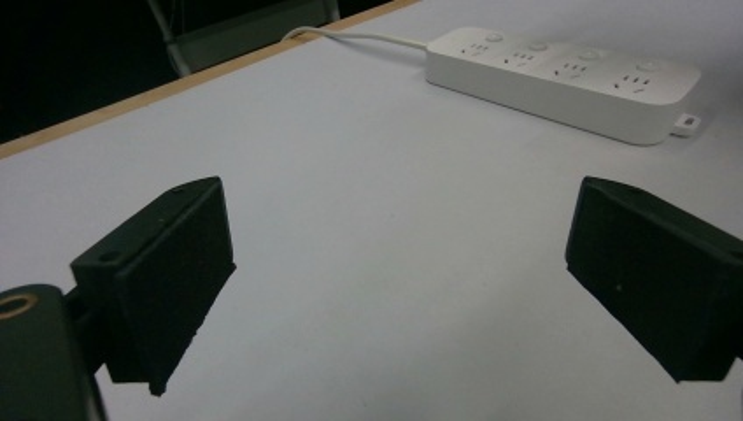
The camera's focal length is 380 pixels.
1. Depth to the strip, please. Report lengths in centimetres.
27.6
2. Give me a length estimate for the strip. Report lengths in centimetres.
19.8
